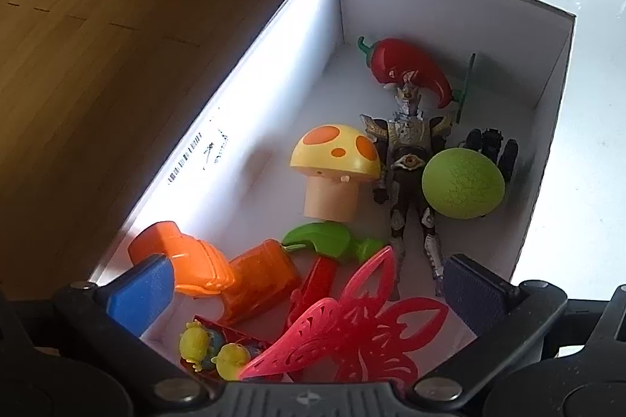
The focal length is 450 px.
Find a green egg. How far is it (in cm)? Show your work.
Pixel: (464, 186)
Opposite edges: (463, 148), (463, 219)
Size in pixels = 219 - 148 = 71 px
True size ≈ 4.8 cm
Distance = focal length * true size / size in pixels = 450 * 4.8 / 71 = 30.4 cm
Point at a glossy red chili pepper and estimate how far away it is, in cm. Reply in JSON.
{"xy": [391, 56], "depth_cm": 37.3}
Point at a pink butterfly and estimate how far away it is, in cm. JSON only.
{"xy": [355, 331], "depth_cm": 25.3}
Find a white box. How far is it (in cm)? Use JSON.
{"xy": [229, 189], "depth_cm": 33.4}
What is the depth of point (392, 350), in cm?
26.4
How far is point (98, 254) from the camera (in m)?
0.675
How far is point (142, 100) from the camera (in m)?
0.824
